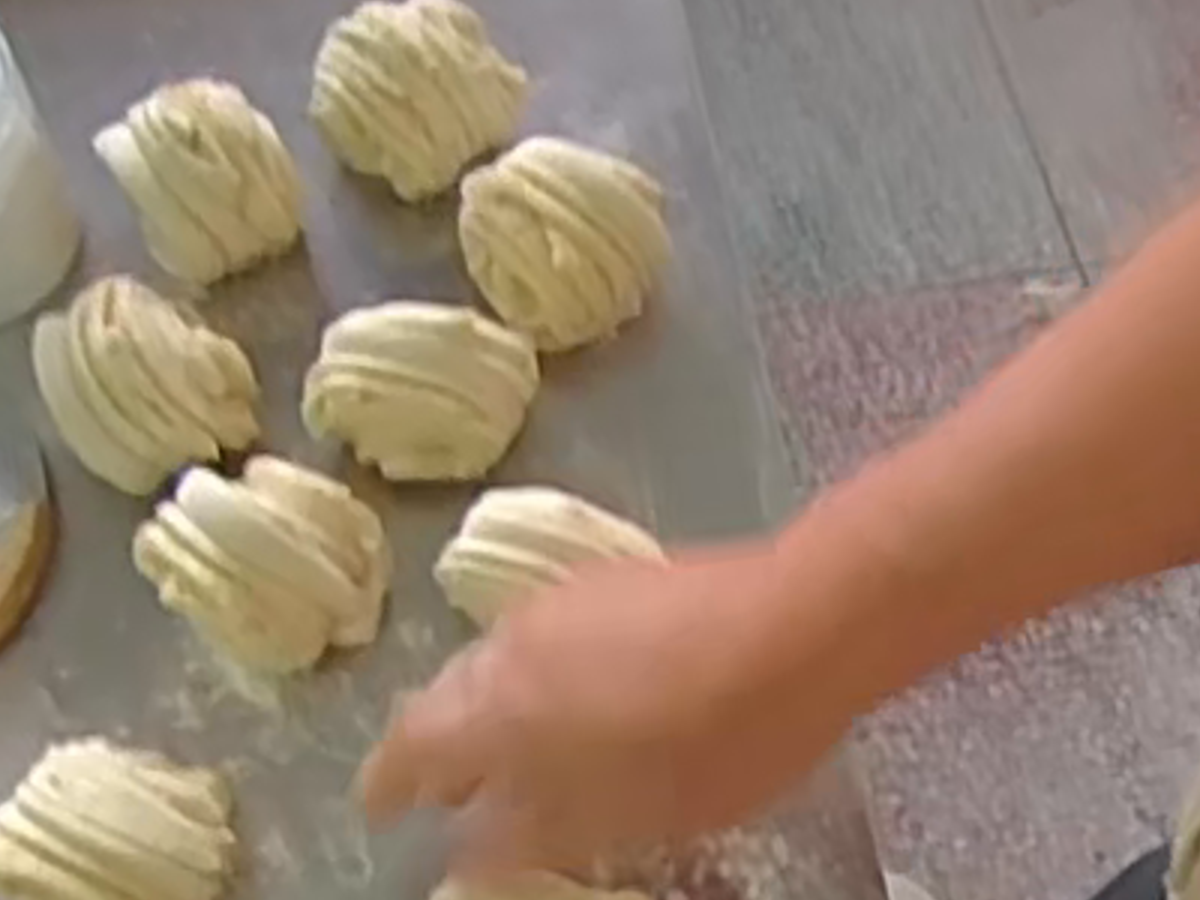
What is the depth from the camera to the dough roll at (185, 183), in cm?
64.5
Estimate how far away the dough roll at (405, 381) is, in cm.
60.8
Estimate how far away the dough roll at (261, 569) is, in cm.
58.2
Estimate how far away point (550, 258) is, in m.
0.608
